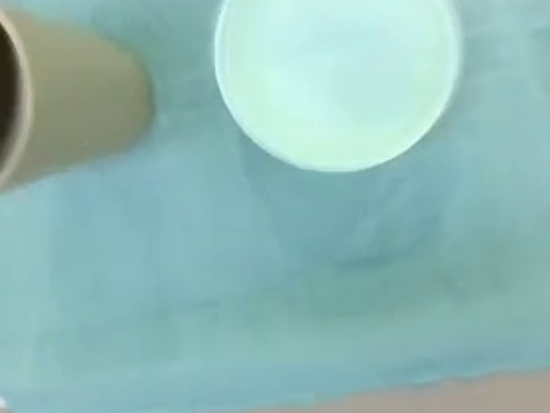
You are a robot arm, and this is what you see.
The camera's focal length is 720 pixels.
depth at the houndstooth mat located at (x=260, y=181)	not visible
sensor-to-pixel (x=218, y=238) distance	40.9 cm
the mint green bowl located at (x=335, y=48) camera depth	37.4 cm
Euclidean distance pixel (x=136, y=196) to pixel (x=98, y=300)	6.7 cm
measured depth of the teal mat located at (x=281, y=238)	40.3 cm
